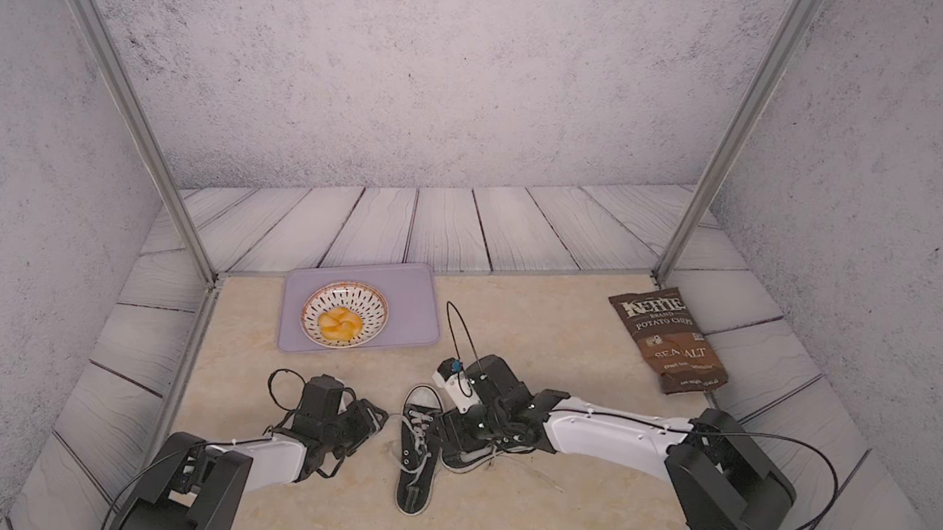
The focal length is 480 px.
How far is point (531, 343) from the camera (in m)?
1.107
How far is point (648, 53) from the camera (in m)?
0.867
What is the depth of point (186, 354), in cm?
113.1
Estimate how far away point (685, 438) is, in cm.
49.3
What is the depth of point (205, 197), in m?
1.095
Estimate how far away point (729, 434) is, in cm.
48.4
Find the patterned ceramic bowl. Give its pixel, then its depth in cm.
(337, 314), 110.6 cm
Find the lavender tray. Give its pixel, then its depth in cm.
(370, 303), 115.2 cm
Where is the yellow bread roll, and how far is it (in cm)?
(337, 324), 108.2 cm
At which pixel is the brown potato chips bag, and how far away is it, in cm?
(685, 363), 102.1 cm
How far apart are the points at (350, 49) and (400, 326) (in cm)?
57.8
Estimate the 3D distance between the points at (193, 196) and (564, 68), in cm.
82.9
